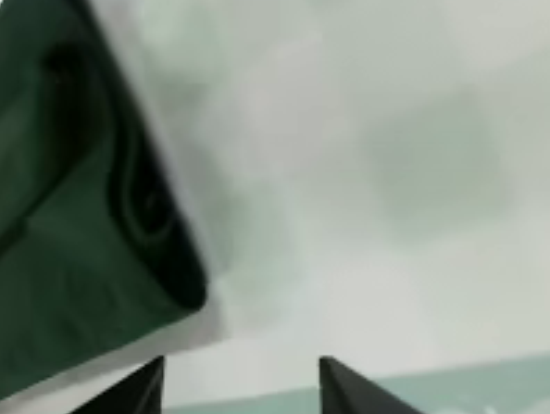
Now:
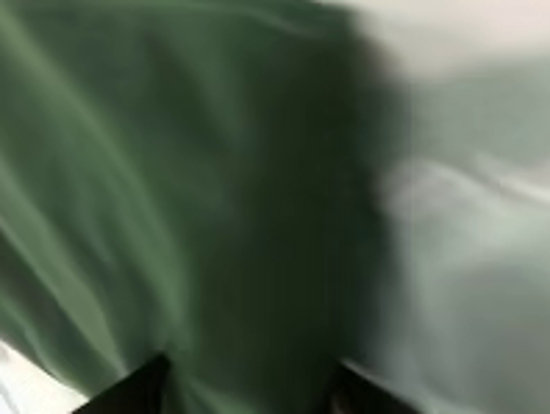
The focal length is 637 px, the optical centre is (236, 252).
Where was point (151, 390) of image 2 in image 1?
on the gripper
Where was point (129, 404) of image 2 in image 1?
on the gripper
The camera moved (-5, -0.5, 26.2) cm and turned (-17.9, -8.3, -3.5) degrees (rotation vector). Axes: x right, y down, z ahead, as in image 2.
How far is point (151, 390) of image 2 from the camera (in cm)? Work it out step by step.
Same point in image 1: it moves with the camera, so can't triangulate
Estimated depth ≈ 17.1 cm
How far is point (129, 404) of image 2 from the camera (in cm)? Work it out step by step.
Same point in image 1: it moves with the camera, so can't triangulate
Estimated depth ≈ 15.5 cm
